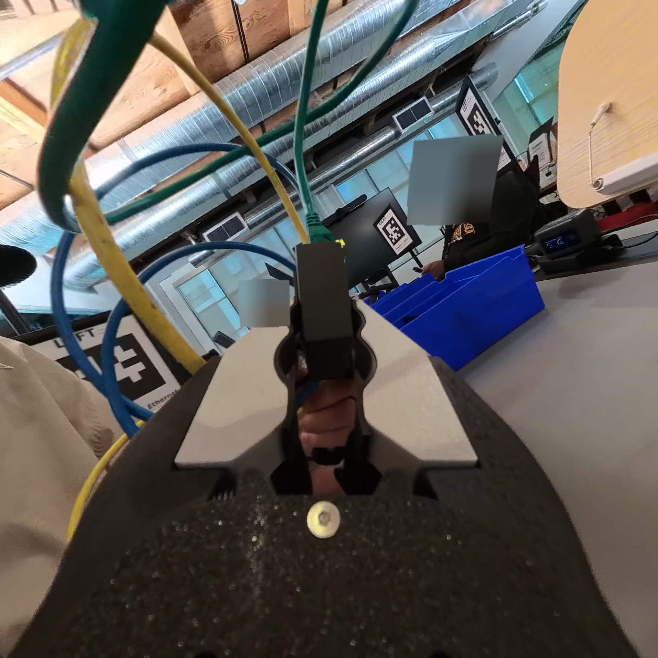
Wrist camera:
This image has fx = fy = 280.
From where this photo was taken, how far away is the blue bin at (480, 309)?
40.3 centimetres
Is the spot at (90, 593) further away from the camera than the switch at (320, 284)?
no
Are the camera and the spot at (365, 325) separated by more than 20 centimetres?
no
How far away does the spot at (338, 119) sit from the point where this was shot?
338.7 centimetres
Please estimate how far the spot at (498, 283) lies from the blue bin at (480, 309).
4.6 centimetres
